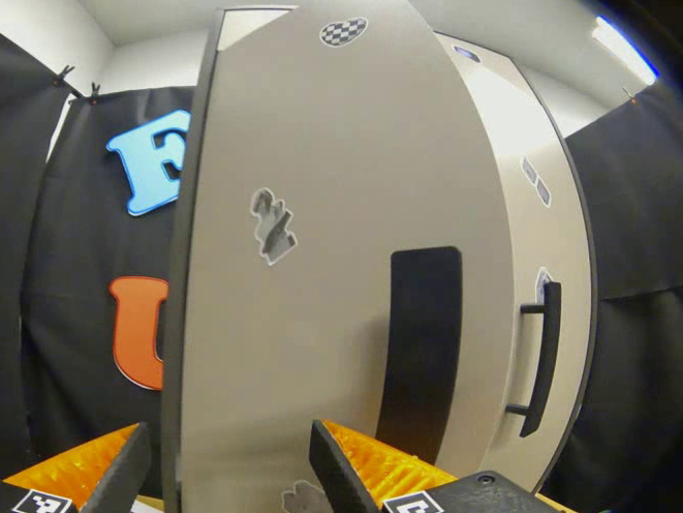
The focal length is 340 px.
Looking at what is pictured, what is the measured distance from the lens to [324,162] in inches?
9.66

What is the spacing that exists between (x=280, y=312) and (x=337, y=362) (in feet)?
0.192

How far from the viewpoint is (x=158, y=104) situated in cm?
77.8

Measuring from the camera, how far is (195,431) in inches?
9.16

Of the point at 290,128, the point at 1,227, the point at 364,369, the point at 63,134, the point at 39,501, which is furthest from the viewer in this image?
the point at 63,134

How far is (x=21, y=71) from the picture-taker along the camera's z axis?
16.35 inches

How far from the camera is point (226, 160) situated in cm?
28.3

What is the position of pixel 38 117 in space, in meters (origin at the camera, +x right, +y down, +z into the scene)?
(-0.759, -0.473, 0.535)

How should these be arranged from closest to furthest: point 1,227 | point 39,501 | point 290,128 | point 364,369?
1. point 39,501
2. point 364,369
3. point 290,128
4. point 1,227

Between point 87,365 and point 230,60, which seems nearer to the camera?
point 230,60

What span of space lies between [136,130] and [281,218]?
777 millimetres

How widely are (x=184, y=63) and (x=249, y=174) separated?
140.6cm

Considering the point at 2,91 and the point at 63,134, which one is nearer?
the point at 2,91

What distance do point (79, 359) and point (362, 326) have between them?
0.735 m

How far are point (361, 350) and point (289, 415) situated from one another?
77 mm

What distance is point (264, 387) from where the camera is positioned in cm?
22.2

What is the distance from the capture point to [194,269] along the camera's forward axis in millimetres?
267

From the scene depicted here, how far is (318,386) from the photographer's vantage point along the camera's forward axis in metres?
0.209

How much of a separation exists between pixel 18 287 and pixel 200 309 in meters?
0.689

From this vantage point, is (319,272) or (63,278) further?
(63,278)

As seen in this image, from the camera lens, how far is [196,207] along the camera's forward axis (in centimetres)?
28.3

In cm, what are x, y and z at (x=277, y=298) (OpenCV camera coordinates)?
(-4.6, 3.5, 23.5)

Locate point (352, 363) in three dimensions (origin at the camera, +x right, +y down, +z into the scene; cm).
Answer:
(1.0, 7.7, 20.5)
